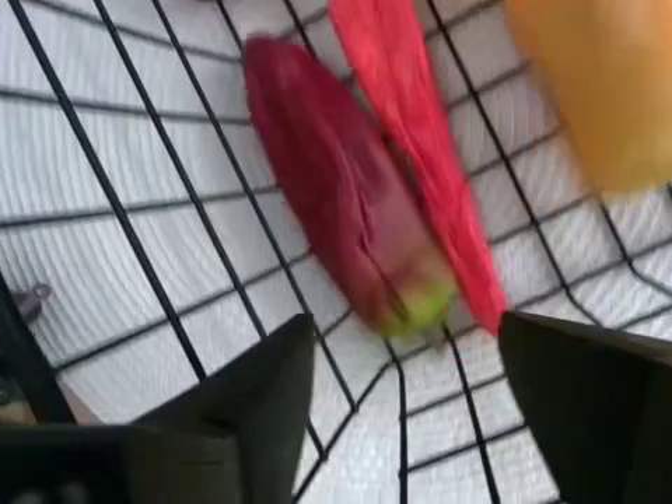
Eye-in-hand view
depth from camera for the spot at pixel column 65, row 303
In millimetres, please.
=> 224 millimetres
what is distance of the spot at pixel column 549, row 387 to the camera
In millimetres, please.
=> 81 millimetres
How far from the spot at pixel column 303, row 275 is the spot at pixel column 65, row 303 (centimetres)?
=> 12 centimetres
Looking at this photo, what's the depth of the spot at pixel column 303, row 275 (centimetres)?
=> 20 centimetres
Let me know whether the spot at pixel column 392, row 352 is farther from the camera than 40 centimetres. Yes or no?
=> no
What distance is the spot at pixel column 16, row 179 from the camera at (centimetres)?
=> 22 centimetres
